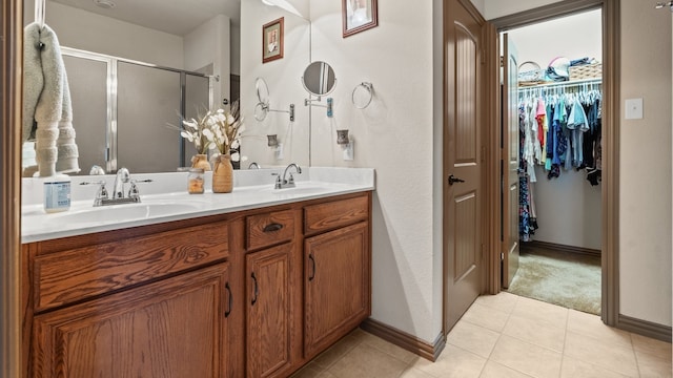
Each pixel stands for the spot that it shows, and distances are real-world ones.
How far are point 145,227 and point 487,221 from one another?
7.33ft

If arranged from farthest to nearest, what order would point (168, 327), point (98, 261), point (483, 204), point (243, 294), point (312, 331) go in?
point (483, 204) → point (312, 331) → point (243, 294) → point (168, 327) → point (98, 261)

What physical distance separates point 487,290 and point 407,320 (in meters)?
1.02

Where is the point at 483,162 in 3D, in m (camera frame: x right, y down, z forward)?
(1.06, -0.19, 2.41)

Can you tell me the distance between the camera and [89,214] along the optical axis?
1.14 meters

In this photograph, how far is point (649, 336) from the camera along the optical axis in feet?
6.08

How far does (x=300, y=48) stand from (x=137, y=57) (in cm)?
105

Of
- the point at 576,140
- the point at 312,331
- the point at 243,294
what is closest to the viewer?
the point at 243,294

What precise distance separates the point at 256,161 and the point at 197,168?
49 cm

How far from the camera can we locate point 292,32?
87.7 inches

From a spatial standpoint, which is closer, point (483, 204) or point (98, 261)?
point (98, 261)

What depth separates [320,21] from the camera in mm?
2178

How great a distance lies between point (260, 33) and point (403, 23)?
2.99 ft

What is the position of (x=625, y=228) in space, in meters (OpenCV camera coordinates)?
(1.65, 0.22, 1.89)

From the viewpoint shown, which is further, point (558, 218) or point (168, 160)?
point (558, 218)

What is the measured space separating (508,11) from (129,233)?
2560 mm

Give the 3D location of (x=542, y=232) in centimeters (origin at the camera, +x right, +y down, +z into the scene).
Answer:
(226, 48, 364)

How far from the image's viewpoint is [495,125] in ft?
7.80

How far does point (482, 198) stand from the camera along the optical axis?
7.89 feet

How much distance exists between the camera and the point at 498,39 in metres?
2.36

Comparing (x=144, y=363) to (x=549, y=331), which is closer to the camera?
(x=144, y=363)

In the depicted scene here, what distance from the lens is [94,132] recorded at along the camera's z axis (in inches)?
54.2

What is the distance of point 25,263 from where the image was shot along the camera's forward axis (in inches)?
29.8
